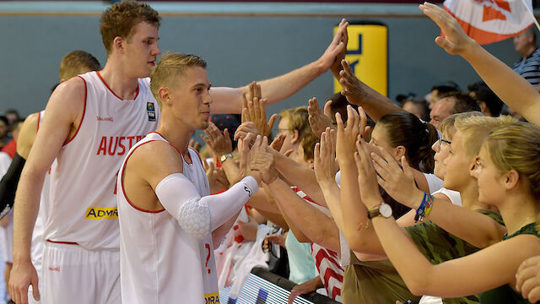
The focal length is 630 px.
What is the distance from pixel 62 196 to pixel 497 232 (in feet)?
7.89

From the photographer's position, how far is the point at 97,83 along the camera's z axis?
12.1ft

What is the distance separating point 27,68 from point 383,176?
1160cm

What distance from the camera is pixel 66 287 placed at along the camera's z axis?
3539 millimetres

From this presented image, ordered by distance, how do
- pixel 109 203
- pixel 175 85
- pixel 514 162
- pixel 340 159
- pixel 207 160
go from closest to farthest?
pixel 514 162 < pixel 340 159 < pixel 175 85 < pixel 109 203 < pixel 207 160

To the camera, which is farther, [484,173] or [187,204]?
[187,204]

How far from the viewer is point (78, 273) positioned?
3555 millimetres

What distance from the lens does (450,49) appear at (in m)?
2.75

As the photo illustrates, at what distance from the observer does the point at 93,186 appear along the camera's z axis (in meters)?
3.62

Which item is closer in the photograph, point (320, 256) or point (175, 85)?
point (175, 85)

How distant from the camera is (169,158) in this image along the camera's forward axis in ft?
9.31

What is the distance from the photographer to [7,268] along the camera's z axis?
6.60 m

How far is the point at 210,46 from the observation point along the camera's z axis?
12.5 metres

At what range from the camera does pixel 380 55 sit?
30.6 ft

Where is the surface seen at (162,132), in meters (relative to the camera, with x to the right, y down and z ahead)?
(-0.52, -0.10, 3.04)

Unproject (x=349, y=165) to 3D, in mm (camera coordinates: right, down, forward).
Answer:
(327, 57, 2584)

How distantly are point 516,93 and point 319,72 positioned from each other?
4.88ft

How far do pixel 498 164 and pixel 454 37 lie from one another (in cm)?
75

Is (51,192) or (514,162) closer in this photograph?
(514,162)

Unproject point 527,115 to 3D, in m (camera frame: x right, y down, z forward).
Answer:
(1.16, -0.17, 2.84)

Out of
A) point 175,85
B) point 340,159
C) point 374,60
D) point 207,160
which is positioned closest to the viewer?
point 340,159

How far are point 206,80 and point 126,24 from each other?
90 cm

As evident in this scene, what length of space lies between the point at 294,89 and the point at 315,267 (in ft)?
4.40
